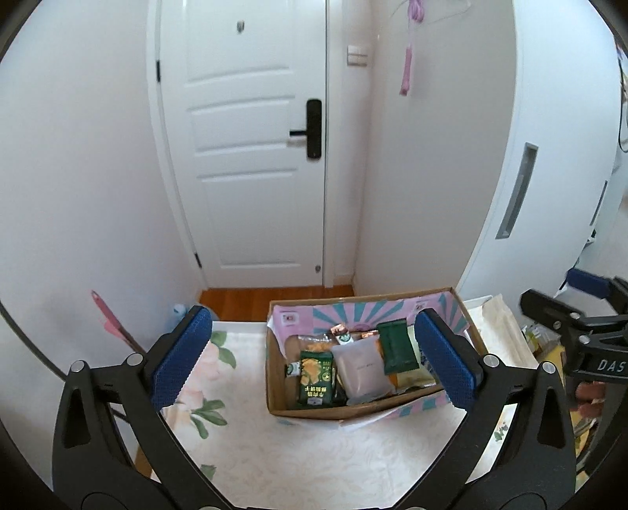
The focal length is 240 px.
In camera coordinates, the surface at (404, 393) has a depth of 30.3cm.
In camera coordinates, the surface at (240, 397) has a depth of 31.1cm.
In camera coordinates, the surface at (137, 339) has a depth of 72.3cm.
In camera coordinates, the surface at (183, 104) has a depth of 82.7cm.
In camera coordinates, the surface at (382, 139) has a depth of 82.4cm.
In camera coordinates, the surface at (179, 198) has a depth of 108.6cm.
